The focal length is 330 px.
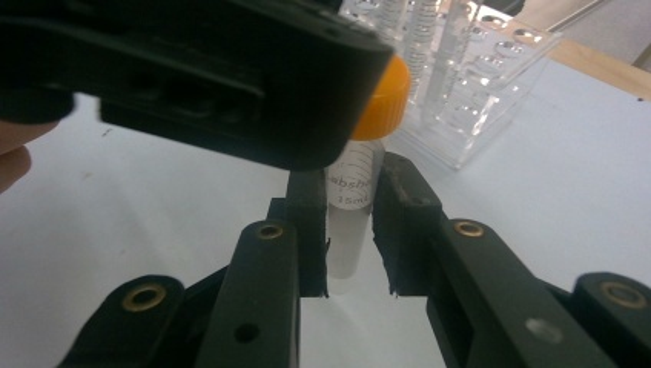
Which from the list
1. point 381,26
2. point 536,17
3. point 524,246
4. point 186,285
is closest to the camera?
point 186,285

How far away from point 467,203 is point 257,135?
0.200 meters

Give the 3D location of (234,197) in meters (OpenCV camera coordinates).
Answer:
(-0.058, 0.008, 0.214)

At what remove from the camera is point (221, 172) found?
227 mm

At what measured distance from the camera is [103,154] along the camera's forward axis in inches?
9.16

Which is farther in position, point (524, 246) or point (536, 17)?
point (536, 17)

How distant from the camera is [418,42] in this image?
0.684 ft

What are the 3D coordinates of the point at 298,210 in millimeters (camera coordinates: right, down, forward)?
(-6, 6, 75)

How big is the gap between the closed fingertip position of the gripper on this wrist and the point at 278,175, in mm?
123

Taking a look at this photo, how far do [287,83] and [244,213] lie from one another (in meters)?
0.171

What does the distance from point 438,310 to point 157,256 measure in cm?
16.5

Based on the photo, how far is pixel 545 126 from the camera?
26.6 cm

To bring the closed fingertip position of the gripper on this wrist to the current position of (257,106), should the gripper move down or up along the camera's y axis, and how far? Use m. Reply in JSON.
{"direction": "up", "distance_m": 0.017}

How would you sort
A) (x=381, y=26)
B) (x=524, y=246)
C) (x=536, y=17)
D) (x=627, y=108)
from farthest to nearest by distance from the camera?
(x=536, y=17) > (x=627, y=108) > (x=381, y=26) > (x=524, y=246)

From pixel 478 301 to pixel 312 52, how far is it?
0.156ft

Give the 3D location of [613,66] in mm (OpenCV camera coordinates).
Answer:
(313, -127, 360)

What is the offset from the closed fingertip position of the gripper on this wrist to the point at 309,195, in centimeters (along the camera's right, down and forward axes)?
(-1.3, -0.4, -3.5)

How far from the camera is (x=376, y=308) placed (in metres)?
0.174

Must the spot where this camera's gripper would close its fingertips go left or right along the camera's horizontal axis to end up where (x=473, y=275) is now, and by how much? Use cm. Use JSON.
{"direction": "right", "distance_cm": 1.7}

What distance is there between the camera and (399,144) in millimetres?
250

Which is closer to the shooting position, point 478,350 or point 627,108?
point 478,350

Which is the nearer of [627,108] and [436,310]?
[436,310]

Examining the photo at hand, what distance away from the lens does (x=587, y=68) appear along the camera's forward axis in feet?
1.167

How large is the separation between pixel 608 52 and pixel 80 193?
7.273 feet

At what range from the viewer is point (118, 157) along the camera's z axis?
0.761 feet

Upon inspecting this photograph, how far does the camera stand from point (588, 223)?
0.694ft

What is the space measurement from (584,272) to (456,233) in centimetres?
17.8
